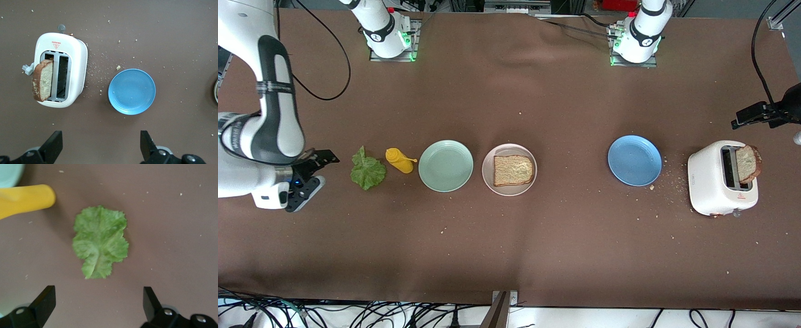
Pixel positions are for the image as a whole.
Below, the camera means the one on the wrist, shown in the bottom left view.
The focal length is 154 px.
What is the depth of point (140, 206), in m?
0.266
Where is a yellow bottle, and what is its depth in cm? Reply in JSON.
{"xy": [17, 204], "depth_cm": 22.8}
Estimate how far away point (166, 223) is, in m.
0.263
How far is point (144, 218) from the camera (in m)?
0.272
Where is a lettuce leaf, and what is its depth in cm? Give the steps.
Position in the image: (100, 241)
Edges: (97, 206), (103, 278)
Apparent size = sqrt((103 - 97)^2 + (278 - 206)^2) = 72 px
True size: about 15.3 cm
Distance = focal length * true size / apparent size = 154 * 15.3 / 72 = 32.7 cm
